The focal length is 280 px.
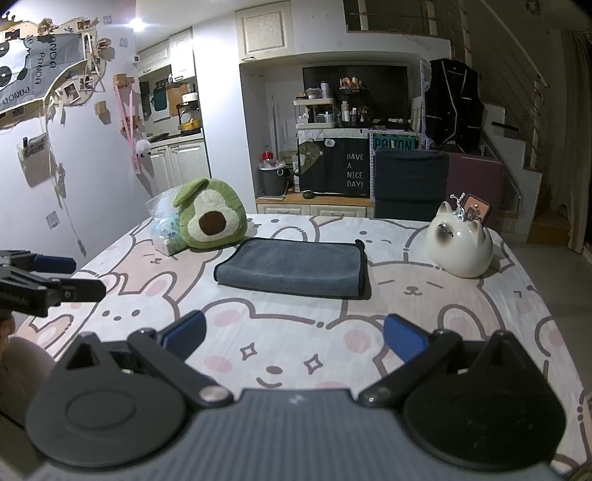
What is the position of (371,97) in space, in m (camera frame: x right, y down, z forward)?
(0.647, -1.320, 2.029)

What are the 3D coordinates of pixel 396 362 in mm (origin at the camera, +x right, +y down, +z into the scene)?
(145, 160, 357)

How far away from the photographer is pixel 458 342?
7.6cm

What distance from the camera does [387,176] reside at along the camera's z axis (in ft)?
4.09

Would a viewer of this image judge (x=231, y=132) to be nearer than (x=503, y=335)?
No

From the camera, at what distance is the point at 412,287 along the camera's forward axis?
0.50m

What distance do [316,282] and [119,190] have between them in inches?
43.61

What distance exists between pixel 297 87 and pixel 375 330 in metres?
2.48

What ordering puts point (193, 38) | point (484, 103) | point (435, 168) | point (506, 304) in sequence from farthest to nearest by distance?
point (193, 38), point (484, 103), point (435, 168), point (506, 304)

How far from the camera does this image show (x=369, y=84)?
205.3 cm

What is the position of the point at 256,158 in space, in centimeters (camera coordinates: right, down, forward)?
(-35.2, -84.3, 239.7)

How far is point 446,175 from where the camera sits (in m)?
1.19

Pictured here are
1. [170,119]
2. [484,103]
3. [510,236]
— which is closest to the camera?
[484,103]

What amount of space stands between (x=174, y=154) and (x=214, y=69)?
94.7 cm

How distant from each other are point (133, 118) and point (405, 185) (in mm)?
1385

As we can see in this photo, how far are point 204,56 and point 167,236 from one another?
6.837 feet

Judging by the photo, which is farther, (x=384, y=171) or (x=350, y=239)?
(x=384, y=171)

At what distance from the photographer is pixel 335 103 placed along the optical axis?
203.9 centimetres

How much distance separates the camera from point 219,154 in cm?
232.7

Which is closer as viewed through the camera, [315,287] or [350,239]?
[315,287]

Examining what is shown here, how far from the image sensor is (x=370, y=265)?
22.73 inches

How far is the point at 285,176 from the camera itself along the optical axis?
246.0cm

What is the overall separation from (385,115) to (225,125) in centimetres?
142.0
